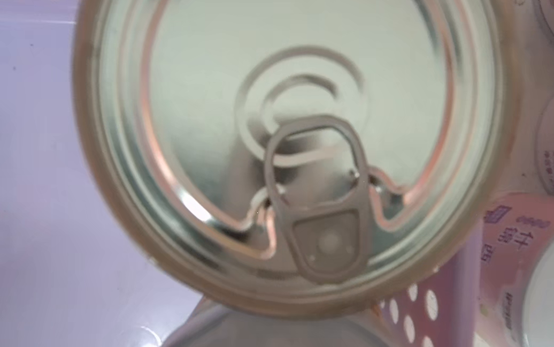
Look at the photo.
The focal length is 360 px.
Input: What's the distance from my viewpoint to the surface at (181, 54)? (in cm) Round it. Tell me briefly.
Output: Measured from the camera, the surface at (181, 54) is 7cm away.
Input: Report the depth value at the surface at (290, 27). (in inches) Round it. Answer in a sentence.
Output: In camera coordinates, the surface at (290, 27) has a depth of 3in.
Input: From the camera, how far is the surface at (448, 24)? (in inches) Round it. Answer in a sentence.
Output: The distance from the camera to the surface at (448, 24) is 3in.
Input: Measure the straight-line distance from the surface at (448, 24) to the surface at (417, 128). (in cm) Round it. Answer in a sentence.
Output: A straight line from the surface at (448, 24) to the surface at (417, 128) would be 2cm long.
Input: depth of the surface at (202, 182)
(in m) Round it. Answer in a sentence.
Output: Along the camera's viewing axis, the surface at (202, 182) is 0.07m out.
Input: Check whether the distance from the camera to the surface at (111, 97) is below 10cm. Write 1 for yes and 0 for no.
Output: 1
